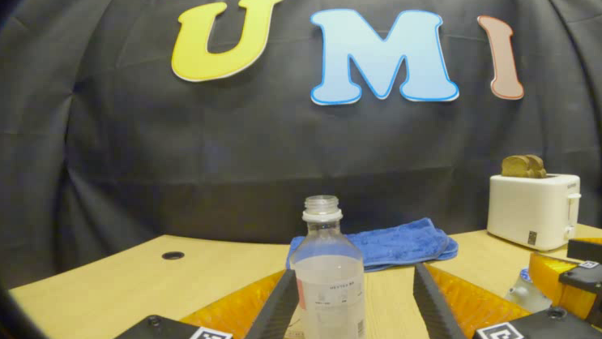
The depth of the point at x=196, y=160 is 67 cm.
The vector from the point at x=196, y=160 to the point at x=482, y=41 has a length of 94 cm.
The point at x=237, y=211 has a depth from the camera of 67 cm.
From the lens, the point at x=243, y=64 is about 65 cm away.
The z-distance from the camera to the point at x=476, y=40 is 56 cm.
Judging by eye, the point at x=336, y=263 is 20 cm from the camera.
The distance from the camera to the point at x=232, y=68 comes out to 65 cm.
